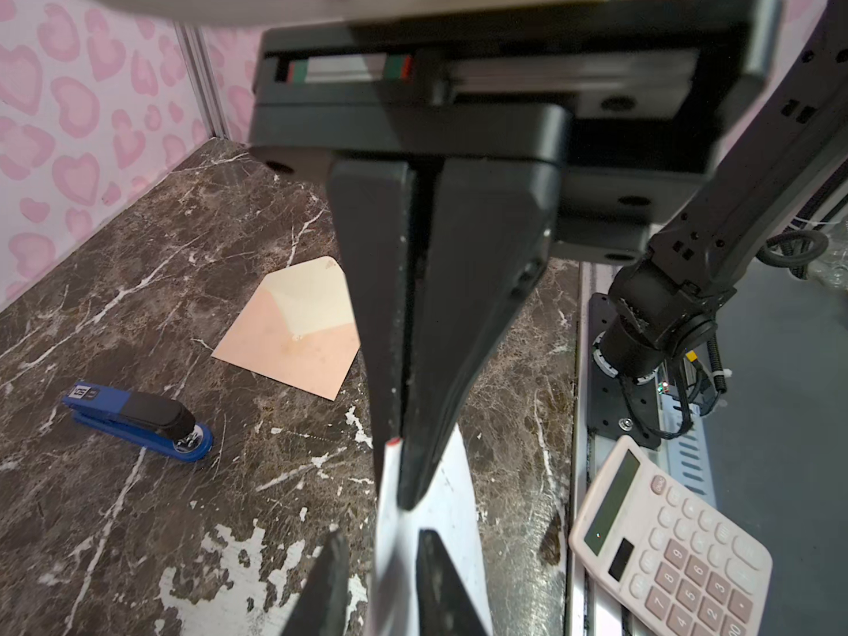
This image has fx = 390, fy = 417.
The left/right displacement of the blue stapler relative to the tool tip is 8.1 inches to the left.
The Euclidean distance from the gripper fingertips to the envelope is 15.8 inches.
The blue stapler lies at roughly 13.7 inches from the camera.
